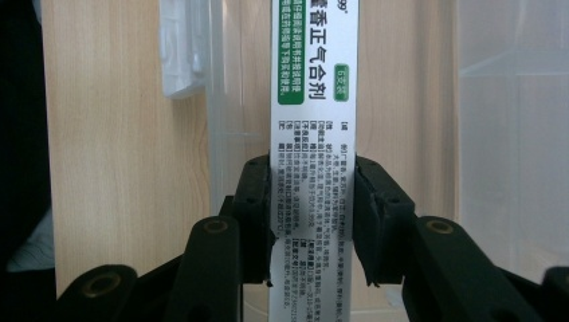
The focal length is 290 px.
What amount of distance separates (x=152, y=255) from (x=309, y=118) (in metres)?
0.205

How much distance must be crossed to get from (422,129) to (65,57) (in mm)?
295

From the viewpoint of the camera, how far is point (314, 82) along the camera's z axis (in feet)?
0.306

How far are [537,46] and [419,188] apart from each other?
6.20 inches

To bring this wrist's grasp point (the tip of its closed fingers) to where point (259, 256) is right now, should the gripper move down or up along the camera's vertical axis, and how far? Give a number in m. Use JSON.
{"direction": "down", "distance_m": 0.019}

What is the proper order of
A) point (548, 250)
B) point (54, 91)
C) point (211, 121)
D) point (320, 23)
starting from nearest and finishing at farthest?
point (320, 23) → point (211, 121) → point (54, 91) → point (548, 250)

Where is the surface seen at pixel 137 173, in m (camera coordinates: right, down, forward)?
(-0.118, 0.011, 0.235)

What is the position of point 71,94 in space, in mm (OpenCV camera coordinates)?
(-169, -53, 231)

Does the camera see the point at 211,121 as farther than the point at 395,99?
No

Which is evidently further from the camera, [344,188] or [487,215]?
[487,215]

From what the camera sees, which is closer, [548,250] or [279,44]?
[279,44]

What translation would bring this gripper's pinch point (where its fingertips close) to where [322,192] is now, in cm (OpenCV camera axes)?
(0.4, 0.4, -1.7)

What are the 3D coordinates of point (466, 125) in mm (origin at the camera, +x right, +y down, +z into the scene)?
(155, -30, 246)

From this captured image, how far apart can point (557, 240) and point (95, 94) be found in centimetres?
40.8

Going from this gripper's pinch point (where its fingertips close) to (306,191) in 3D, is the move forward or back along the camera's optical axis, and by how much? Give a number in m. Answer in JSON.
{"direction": "back", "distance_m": 0.017}

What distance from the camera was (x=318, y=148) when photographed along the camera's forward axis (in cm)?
9.4

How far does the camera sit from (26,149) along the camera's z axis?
272 millimetres

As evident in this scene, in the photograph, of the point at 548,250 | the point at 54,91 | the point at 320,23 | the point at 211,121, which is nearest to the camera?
the point at 320,23

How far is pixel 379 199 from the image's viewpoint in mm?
77

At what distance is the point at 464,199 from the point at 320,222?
20.9 cm

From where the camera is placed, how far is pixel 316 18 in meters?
0.092

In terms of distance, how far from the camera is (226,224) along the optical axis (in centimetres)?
7.1

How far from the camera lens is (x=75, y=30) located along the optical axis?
0.229m

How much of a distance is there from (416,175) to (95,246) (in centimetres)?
27.1

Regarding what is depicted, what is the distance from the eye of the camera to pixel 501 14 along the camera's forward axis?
0.801 feet

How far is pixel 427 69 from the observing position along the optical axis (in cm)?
24.3

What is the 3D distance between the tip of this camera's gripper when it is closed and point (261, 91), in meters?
0.143
